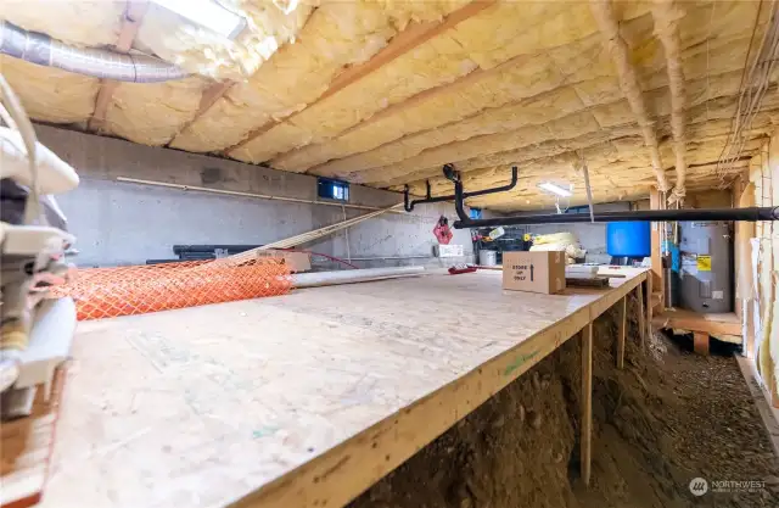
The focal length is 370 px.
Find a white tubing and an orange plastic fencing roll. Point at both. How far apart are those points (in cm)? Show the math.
White tubing: at (352, 275), depth ≈ 278.1 cm
Orange plastic fencing roll: at (172, 285), depth ≈ 176.7 cm
Offset across the image ≈ 74.9 cm
Depth offset = 278.1 − 176.7 = 101.4 cm
Distance = √(offset across the image² + depth offset²) = √(74.9² + 101.4²) = 126.1 cm
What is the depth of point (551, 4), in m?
1.33
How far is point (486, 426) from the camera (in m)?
1.62
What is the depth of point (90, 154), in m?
2.18
